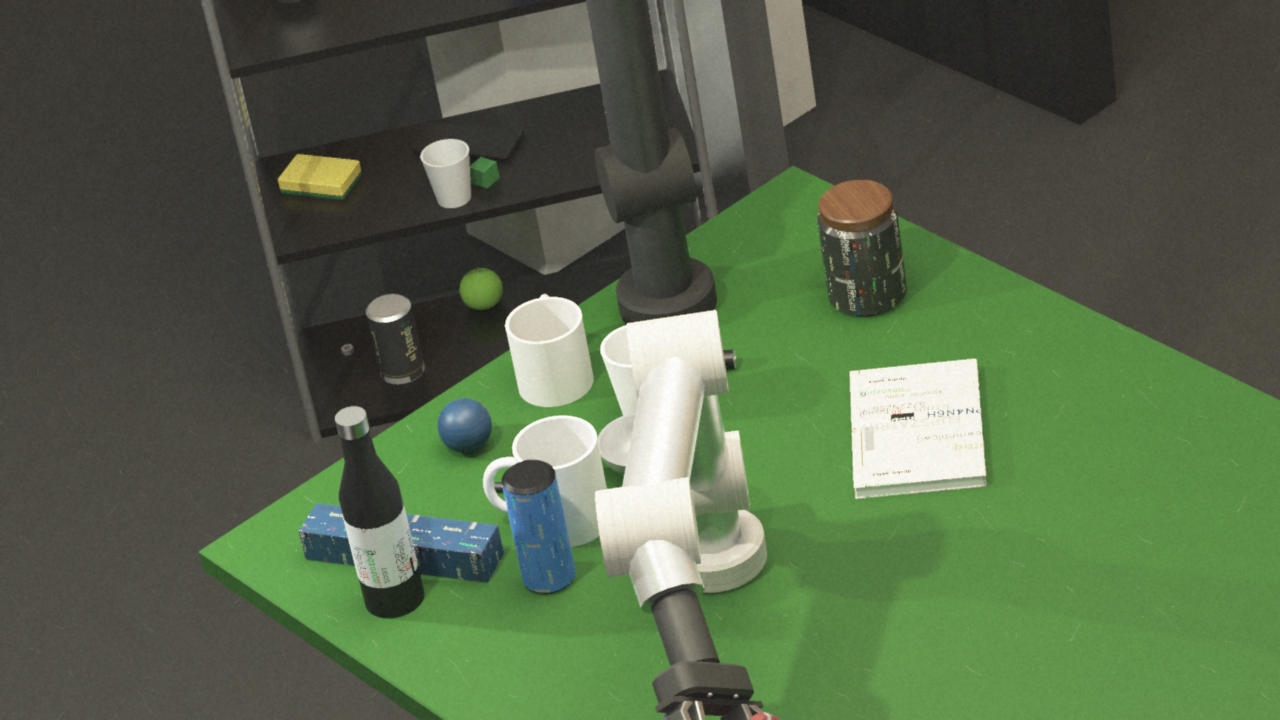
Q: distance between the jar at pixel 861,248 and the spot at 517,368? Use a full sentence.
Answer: The straight-line distance between the jar at pixel 861,248 and the spot at 517,368 is 0.38 m.
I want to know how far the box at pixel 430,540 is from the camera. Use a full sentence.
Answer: The range from the camera to the box at pixel 430,540 is 3.68 m.
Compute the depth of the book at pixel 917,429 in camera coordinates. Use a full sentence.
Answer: The depth at the book at pixel 917,429 is 3.75 m.
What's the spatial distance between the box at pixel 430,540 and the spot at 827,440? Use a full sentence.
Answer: The distance of the box at pixel 430,540 from the spot at 827,440 is about 0.42 m.
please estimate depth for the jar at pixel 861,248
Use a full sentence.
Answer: Looking through the camera, the jar at pixel 861,248 is about 3.87 m away.
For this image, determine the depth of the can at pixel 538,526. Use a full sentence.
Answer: The camera sees the can at pixel 538,526 at a depth of 3.59 m.
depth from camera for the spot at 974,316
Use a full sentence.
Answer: The range from the camera to the spot at 974,316 is 3.91 m.
